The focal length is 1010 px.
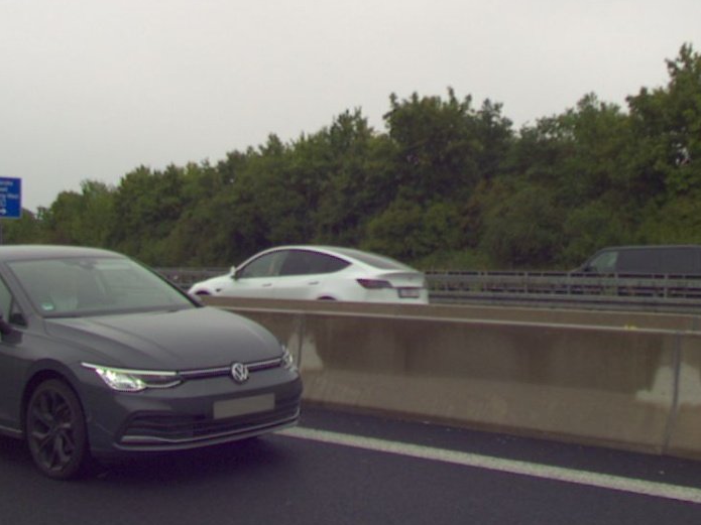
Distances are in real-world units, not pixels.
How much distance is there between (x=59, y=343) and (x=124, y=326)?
2.24 ft

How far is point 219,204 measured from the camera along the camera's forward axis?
79.6m

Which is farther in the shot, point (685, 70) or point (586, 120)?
point (586, 120)

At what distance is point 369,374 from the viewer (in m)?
8.62

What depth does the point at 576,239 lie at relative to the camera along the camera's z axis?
175 ft

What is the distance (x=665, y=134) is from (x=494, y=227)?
10.7 meters

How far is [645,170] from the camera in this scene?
53.3 metres

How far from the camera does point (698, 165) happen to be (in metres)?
50.8

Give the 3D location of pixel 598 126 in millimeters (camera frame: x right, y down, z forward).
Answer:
(14100, -7537, 57346)

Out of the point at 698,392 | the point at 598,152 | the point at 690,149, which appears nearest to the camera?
the point at 698,392

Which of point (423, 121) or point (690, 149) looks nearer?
point (690, 149)

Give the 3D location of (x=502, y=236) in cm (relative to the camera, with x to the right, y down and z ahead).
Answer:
(847, -143, 5642)

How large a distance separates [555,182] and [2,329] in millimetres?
55330

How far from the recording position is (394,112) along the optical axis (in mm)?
68483

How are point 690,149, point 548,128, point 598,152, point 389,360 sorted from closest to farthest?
point 389,360 < point 690,149 < point 598,152 < point 548,128

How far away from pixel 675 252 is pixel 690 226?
1.50 metres

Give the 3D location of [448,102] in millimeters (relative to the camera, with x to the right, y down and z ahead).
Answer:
(6587, -10459, 67371)

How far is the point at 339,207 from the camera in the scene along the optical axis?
224 ft

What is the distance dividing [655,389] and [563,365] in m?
0.70

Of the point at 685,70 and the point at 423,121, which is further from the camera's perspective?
the point at 423,121

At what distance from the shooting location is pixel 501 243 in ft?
185

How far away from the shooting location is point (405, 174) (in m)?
65.1

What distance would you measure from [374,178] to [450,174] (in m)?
5.17
